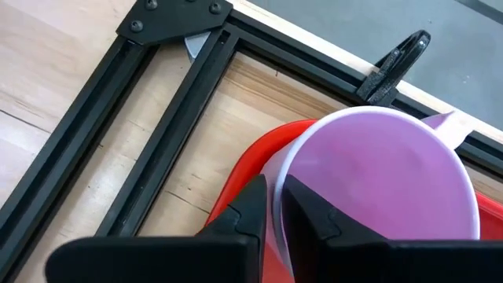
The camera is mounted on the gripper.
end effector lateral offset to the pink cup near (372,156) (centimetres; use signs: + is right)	+5.4
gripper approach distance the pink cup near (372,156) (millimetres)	29
